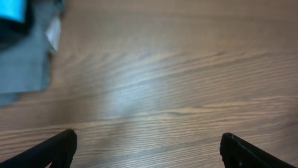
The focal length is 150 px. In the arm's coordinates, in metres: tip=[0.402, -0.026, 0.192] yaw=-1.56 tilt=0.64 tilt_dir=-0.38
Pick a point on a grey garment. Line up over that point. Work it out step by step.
Grey garment: pixel (23, 66)
Going straight down, the gripper lands at: (120, 115)
Error right in the image ≈ -0.131 m
Error up in the image ≈ 0.068 m
Image right, in the arm's axes = (cos(yaw), sin(yaw)) = (cos(-1.56), sin(-1.56)) = (0.011, -1.000)
Image up, in the arm's axes = (-sin(yaw), cos(yaw)) = (1.000, 0.011)
Move = error right × image right + error up × image up = -0.131 × (0.011, -1.000) + 0.068 × (1.000, 0.011) = (0.067, 0.132) m
New position = tip + move = (0.402, -0.026) + (0.067, 0.132) = (0.469, 0.106) m
Length of the move = √(0.067² + 0.132²) = 0.148 m
Lined up before moving (within 0.02 m)? 0.148 ≥ 0.02, so no
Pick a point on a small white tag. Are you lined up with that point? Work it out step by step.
Small white tag: pixel (53, 33)
Going straight down, the gripper lands at: (120, 115)
Error right in the image ≈ -0.112 m
Error up in the image ≈ 0.131 m
Image right, in the arm's axes = (cos(yaw), sin(yaw)) = (cos(-1.56), sin(-1.56)) = (0.011, -1.000)
Image up, in the arm's axes = (-sin(yaw), cos(yaw)) = (1.000, 0.011)
Move = error right × image right + error up × image up = -0.112 × (0.011, -1.000) + 0.131 × (1.000, 0.011) = (0.130, 0.113) m
New position = tip + move = (0.402, -0.026) + (0.130, 0.113) = (0.532, 0.087) m
Length of the move = √(0.130² + 0.113²) = 0.172 m
Lined up (within 0.02 m)? 0.172 ≥ 0.02, so no
